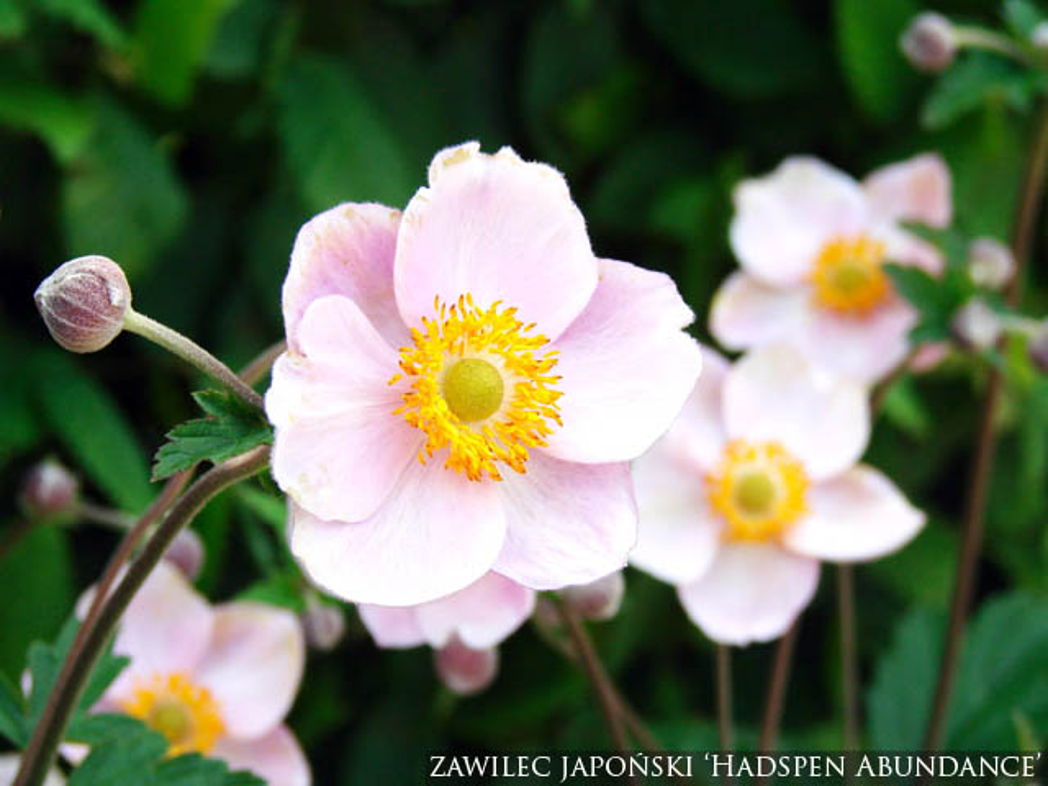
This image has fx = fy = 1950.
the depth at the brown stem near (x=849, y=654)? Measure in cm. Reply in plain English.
The estimated depth of the brown stem near (x=849, y=654) from the camera is 42.2 cm.

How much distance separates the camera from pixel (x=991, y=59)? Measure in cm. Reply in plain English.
The camera is separated from pixel (x=991, y=59) by 43.4 cm.

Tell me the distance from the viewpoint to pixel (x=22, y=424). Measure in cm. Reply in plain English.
From the viewpoint of this photo, pixel (x=22, y=424) is 48.1 cm away.

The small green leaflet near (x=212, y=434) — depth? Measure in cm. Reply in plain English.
From the lens, the small green leaflet near (x=212, y=434) is about 27.7 cm away.

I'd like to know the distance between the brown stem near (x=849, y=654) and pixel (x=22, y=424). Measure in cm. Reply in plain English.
Pixel (x=22, y=424) lies at a distance from the brown stem near (x=849, y=654) of about 20.8 cm.

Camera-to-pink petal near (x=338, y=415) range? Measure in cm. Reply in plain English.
The range from the camera to the pink petal near (x=338, y=415) is 29.5 cm.

